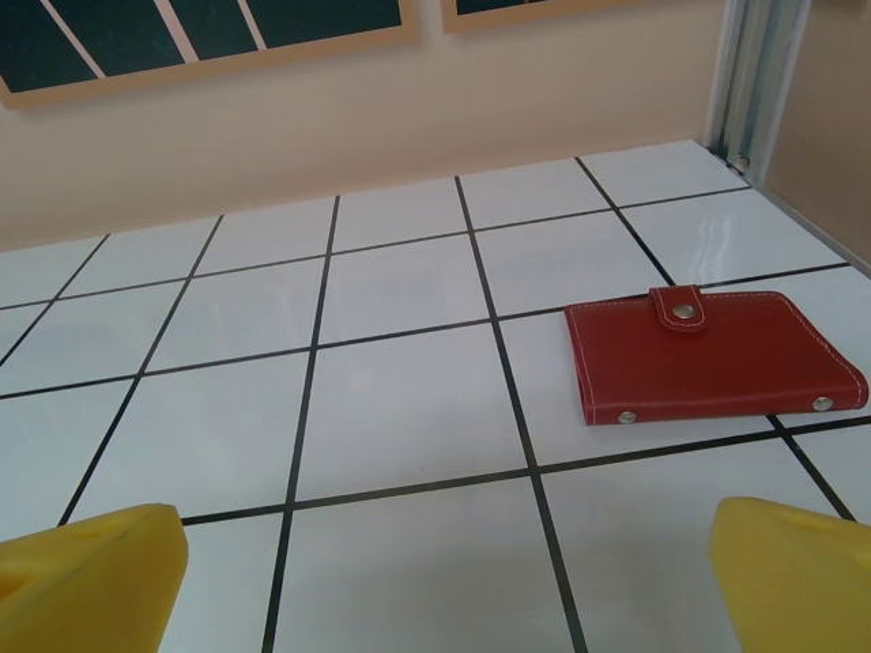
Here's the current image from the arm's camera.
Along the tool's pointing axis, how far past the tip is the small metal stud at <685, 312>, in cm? around 15.5 centimeters
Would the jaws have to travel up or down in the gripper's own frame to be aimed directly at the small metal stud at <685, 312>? down
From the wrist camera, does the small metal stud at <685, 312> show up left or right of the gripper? right
